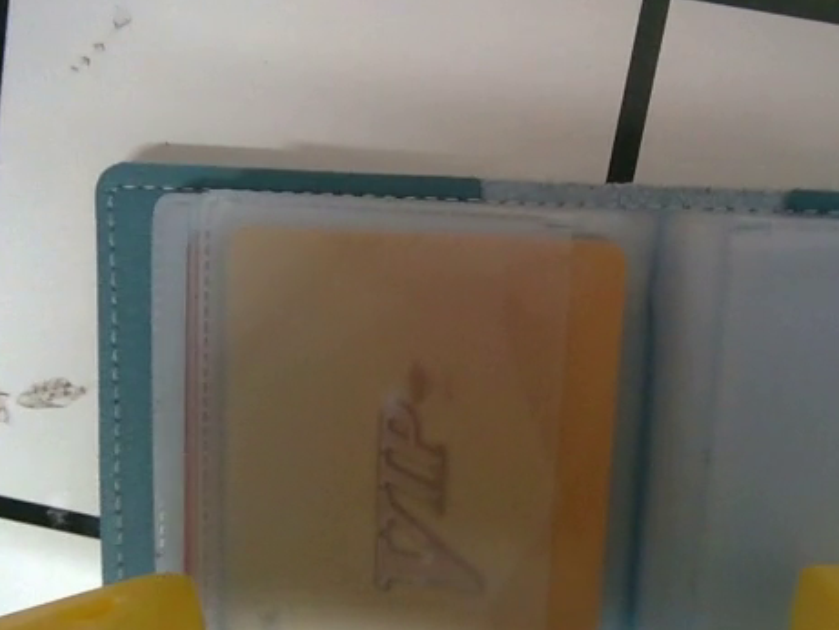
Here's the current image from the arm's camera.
Operator: Which vertical edge of the frame is not the closest one to the teal card holder at pixel <119, 445>, right or left?
Robot: right
Operator: Say the teal card holder at pixel <119, 445> is blown leftward. Does it drift toward the edge or the middle of the image?
Robot: the edge
